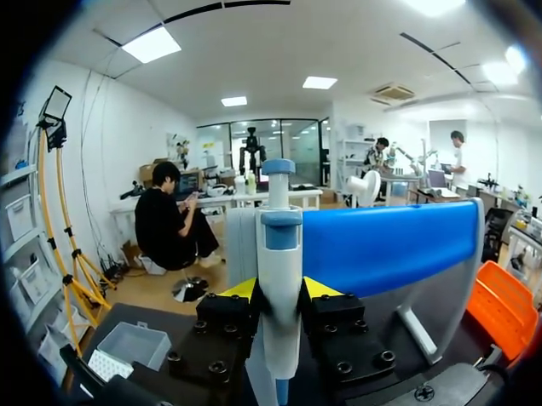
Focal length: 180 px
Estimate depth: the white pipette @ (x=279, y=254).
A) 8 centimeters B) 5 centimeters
A
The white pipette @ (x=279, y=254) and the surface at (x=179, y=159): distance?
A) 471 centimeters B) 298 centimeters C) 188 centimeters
A
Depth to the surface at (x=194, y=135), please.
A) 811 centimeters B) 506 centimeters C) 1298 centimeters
B
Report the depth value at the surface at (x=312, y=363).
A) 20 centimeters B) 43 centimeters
A
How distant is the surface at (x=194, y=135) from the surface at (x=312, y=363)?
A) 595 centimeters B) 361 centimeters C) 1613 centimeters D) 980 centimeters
A
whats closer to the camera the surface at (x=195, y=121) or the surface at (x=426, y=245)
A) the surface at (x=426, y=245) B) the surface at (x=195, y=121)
A
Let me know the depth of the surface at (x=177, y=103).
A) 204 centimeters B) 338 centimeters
B
